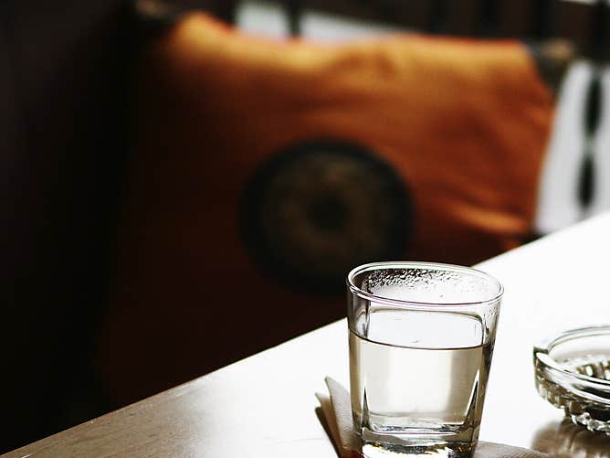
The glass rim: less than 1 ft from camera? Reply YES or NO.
NO.
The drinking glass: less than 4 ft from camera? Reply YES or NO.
YES.
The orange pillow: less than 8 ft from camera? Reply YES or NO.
YES.
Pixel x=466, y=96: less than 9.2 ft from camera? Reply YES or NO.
YES.
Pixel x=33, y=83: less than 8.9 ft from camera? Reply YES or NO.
YES.
